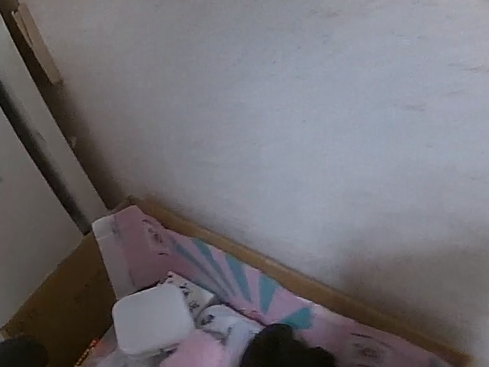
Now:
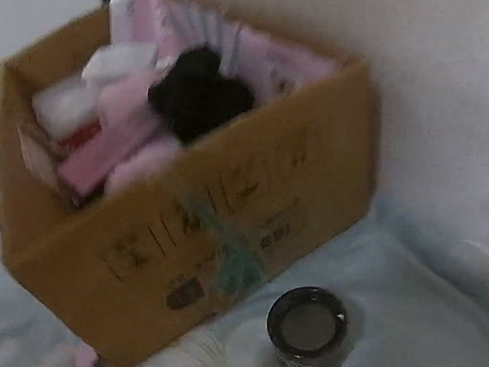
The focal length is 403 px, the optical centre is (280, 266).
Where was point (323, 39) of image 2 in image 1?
[397, 305]
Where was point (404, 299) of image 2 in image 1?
out of view
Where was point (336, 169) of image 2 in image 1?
out of view
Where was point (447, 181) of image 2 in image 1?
out of view
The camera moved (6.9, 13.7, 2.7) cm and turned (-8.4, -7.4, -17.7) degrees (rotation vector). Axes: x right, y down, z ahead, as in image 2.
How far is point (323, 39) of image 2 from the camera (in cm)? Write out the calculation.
In image 1: (397, 305)
Lens distortion: too large to triangulate
Estimated depth ≈ 19.3 cm
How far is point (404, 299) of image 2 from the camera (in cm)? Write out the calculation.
In image 1: out of view, so can't triangulate
Estimated depth ≈ 20.2 cm
